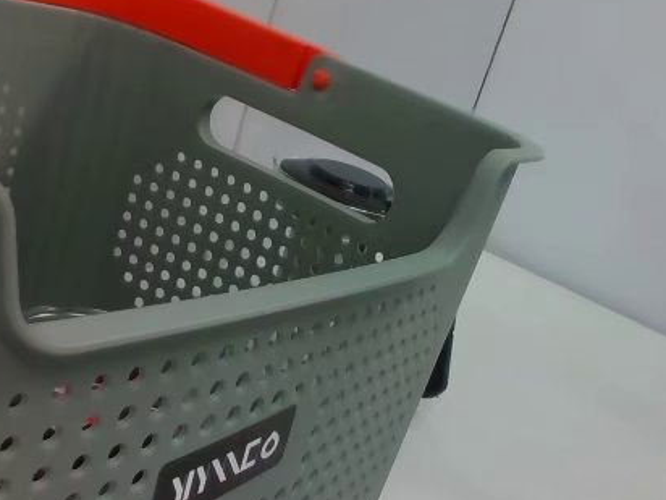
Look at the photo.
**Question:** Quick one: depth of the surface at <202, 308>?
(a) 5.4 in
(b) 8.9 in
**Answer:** b

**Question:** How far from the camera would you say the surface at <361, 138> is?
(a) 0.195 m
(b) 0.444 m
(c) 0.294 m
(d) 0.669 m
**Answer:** b

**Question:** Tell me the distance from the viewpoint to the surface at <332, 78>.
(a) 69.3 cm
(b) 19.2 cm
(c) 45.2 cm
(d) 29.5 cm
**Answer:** c

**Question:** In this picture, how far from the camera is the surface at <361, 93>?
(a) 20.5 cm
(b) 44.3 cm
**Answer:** b

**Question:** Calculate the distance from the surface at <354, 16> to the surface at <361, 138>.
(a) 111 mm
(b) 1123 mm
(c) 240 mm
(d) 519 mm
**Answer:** d

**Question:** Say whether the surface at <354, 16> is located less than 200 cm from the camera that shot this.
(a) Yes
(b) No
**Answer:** a

